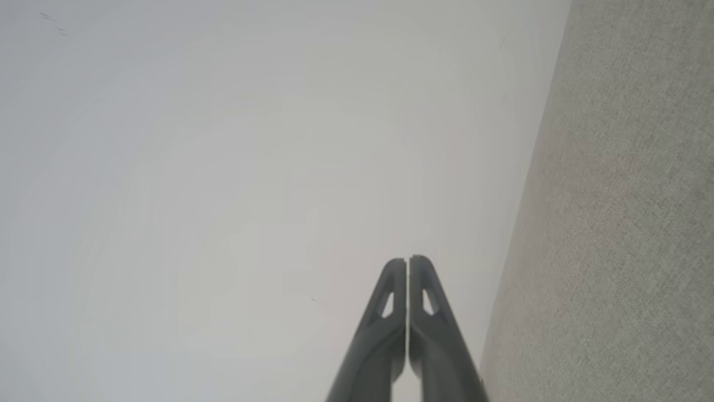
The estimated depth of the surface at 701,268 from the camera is 15 cm.
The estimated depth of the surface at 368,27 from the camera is 51 cm.
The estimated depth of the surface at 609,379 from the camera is 22 cm.
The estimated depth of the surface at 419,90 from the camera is 54 cm.
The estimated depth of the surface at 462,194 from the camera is 60 cm.
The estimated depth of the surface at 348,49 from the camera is 52 cm.
